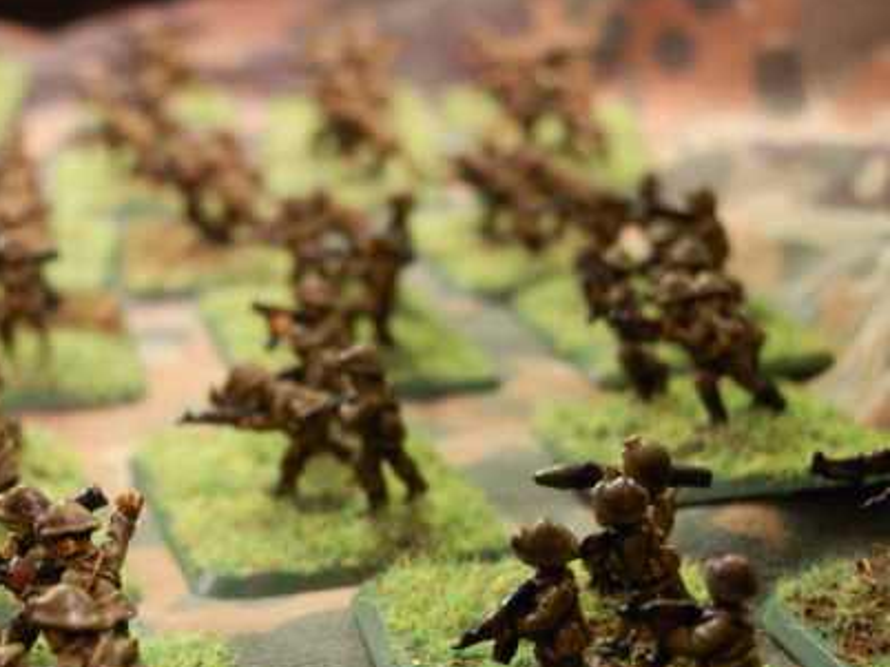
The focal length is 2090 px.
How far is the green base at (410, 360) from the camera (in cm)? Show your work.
Endpoints: (210, 332), (479, 347)
Real size ≈ 3.6 cm
Size in the image = sqrt((479 - 210)^2 + (347 - 332)^2) = 269 px
Depth = focal length * real size / size in the image = 2090 * 3.6 / 269 = 28.0 cm
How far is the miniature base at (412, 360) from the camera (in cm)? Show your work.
Endpoints: (211, 334), (482, 351)
Real size ≈ 3.6 cm
Size in the image = sqrt((482 - 211)^2 + (351 - 334)^2) = 272 px
Depth = focal length * real size / size in the image = 2090 * 3.6 / 272 = 27.7 cm
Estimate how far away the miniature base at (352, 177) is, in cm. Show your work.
Endpoints: (261, 157), (443, 144)
Real size ≈ 3.4 cm
Size in the image = sqrt((443 - 261)^2 + (157 - 144)^2) = 182 px
Depth = focal length * real size / size in the image = 2090 * 3.4 / 182 = 39.0 cm
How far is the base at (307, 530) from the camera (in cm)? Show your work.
Endpoints: (151, 511), (496, 511)
Real size ≈ 3.6 cm
Size in the image = 496 - 151 = 345 px
Depth = focal length * real size / size in the image = 2090 * 3.6 / 345 = 21.8 cm
